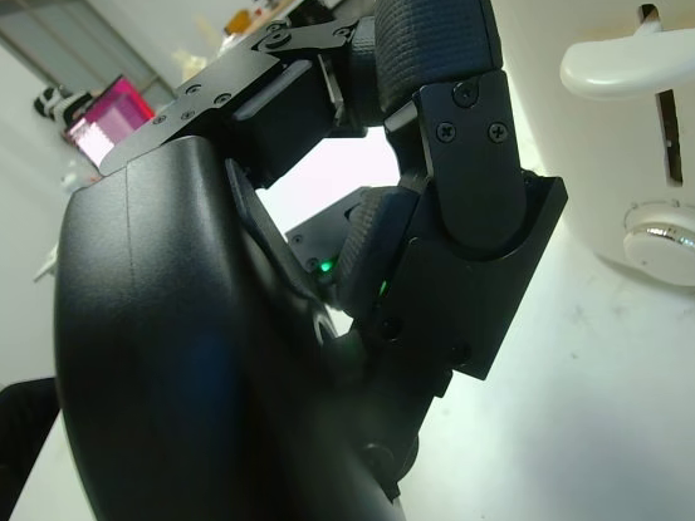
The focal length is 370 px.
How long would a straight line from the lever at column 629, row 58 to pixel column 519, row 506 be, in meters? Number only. 0.177
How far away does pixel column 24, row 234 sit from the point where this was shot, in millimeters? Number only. 2277
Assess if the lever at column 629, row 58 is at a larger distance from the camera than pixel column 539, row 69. no
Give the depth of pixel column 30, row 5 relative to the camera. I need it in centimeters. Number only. 297.5
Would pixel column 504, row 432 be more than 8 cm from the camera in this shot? yes
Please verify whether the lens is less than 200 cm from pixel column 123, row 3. no
